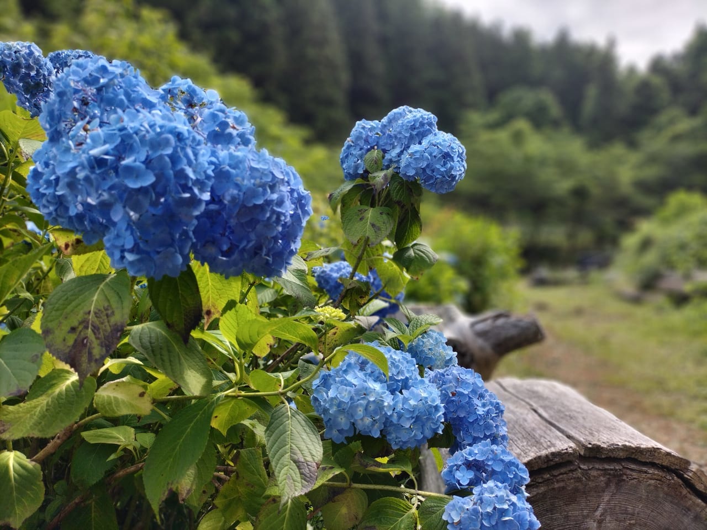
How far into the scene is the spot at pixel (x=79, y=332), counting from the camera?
0.637 m
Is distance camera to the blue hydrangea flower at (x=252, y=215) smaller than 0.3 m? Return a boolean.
false
